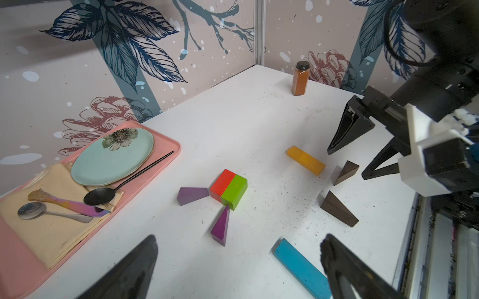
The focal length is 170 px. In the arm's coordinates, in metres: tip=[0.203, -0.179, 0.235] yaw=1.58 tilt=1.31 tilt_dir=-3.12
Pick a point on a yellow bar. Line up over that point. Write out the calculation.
Yellow bar: at (305, 160)
Spot straight below the gripper: below the image
Offset right in the image ≈ 0.153 m
Offset up in the image ≈ 0.245 m
Image right, in the arm's axes = (cos(yaw), sin(yaw)) = (cos(1.58), sin(1.58)) = (-0.009, 1.000)
Image up, in the arm's axes = (-sin(yaw), cos(yaw)) = (-1.000, -0.009)
Move = offset right × image right + offset up × image up = 0.153 × (-0.009, 1.000) + 0.245 × (-1.000, -0.009) = (-0.246, 0.151) m
New position = tip + move = (0.203, -0.179) + (-0.246, 0.151) = (-0.043, -0.028) m
Length of the move = √((-0.246)² + 0.151²) = 0.289 m
Already lined up (within 0.02 m)? 0.289 ≥ 0.02, so no
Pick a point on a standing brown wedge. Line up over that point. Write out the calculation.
Standing brown wedge: at (346, 172)
Spot straight below the gripper: below the image
Offset right in the image ≈ 0.222 m
Offset up in the image ≈ 0.195 m
Image right, in the arm's axes = (cos(yaw), sin(yaw)) = (cos(1.58), sin(1.58)) = (-0.009, 1.000)
Image up, in the arm's axes = (-sin(yaw), cos(yaw)) = (-1.000, -0.009)
Move = offset right × image right + offset up × image up = 0.222 × (-0.009, 1.000) + 0.195 × (-1.000, -0.009) = (-0.197, 0.220) m
New position = tip + move = (0.203, -0.179) + (-0.197, 0.220) = (0.006, 0.041) m
Length of the move = √((-0.197)² + 0.220²) = 0.295 m
Already lined up (within 0.02 m)? 0.295 ≥ 0.02, so no
